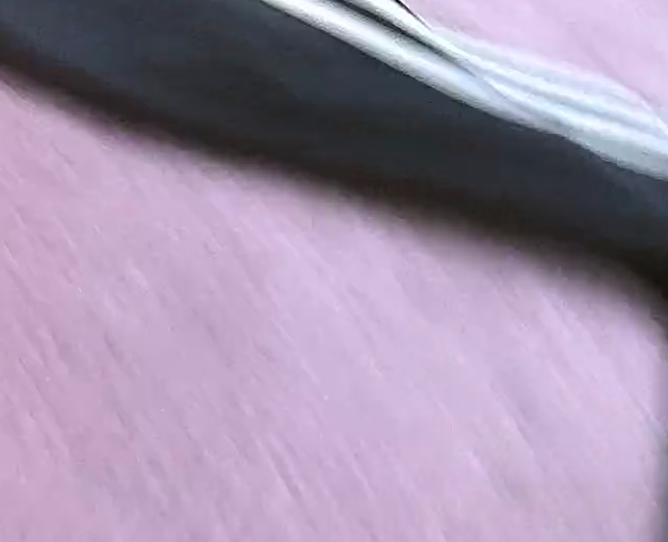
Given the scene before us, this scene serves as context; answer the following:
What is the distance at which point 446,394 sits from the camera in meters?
0.250

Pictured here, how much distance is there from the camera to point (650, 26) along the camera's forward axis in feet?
2.011

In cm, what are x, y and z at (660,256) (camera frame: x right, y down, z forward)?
(14.5, -1.1, 32.9)

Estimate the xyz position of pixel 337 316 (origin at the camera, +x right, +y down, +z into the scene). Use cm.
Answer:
(0.1, 1.5, 25.9)

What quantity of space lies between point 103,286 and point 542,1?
1.467 ft

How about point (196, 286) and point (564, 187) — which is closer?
point (196, 286)

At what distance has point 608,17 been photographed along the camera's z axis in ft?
1.937

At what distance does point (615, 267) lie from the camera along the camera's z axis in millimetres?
322

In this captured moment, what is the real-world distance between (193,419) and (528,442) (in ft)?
0.359

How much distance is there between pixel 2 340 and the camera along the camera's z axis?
8.53 inches

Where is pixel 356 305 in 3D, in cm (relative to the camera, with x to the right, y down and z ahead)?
(0.8, 1.2, 26.4)

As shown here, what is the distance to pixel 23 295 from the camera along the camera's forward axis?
22.9 centimetres

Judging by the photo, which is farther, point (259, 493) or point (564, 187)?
point (564, 187)

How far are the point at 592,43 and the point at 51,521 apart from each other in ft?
1.646

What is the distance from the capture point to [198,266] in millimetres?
256

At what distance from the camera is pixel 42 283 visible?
234mm

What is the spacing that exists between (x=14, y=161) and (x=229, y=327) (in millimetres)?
106

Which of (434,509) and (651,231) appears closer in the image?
(434,509)

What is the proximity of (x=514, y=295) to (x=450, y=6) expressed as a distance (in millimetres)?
280

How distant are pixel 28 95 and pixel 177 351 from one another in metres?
0.139

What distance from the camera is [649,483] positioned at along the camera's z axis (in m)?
0.248
